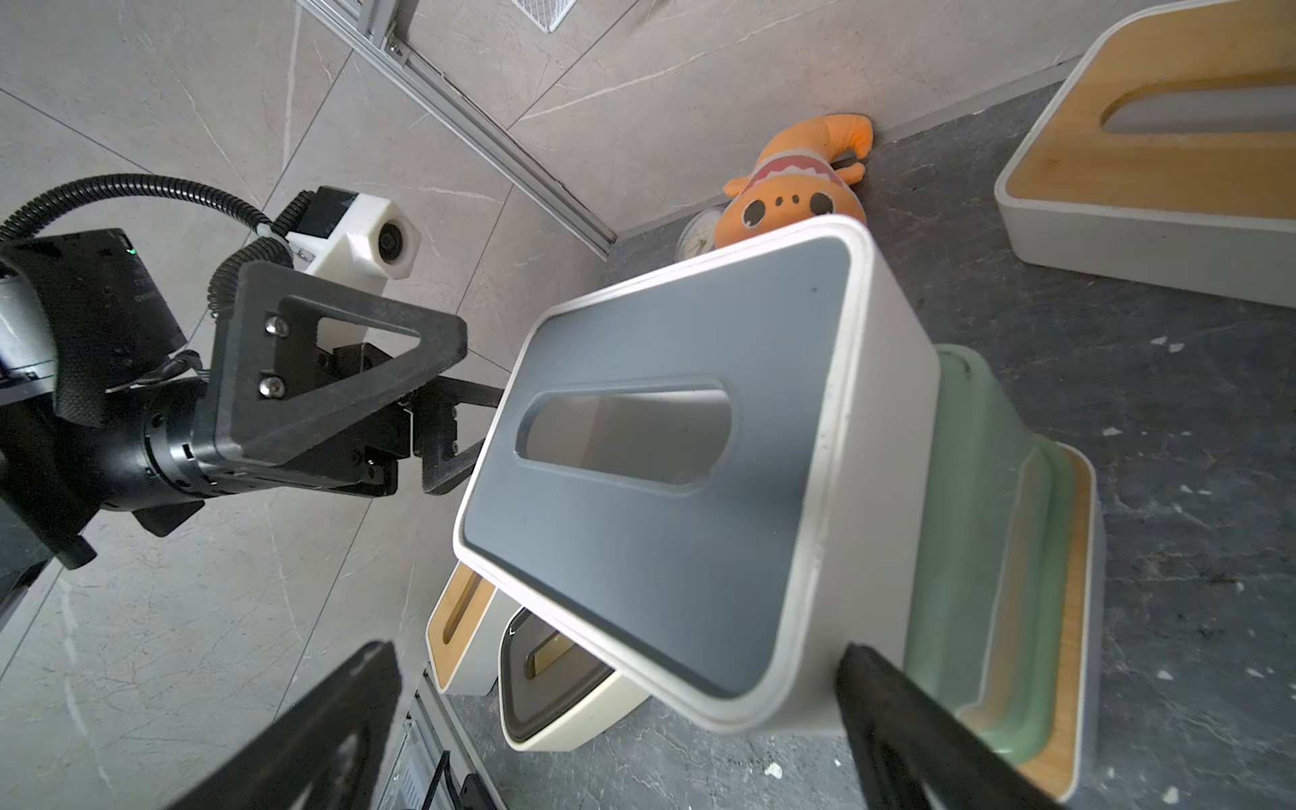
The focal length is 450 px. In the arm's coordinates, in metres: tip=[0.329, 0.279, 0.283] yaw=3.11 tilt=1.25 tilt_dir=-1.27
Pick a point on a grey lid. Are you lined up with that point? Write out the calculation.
Grey lid: pixel (666, 525)
Spot straight below the gripper: (665, 672)
Gap right in the picture ~ 0.002 m
Gap up in the picture ~ 0.032 m
Picture right, in the arm's axes = (cos(yaw), sin(yaw)) = (cos(3.11), sin(3.11)) = (-1.000, 0.032)
Picture up, in the arm's axes = (-sin(yaw), cos(yaw)) = (-0.032, -1.000)
Move = gap right * picture right + gap up * picture up = 0.002 * (-1.000, 0.032) + 0.032 * (-0.032, -1.000) = (-0.003, -0.032) m
Goal = tip + move = (0.329, 0.279) + (-0.003, -0.032) = (0.326, 0.247) m
Length of the move = sqrt((-0.003)**2 + (-0.032)**2) = 0.032 m
Lined up (within 0.02 m)? 0.032 >= 0.02, so no
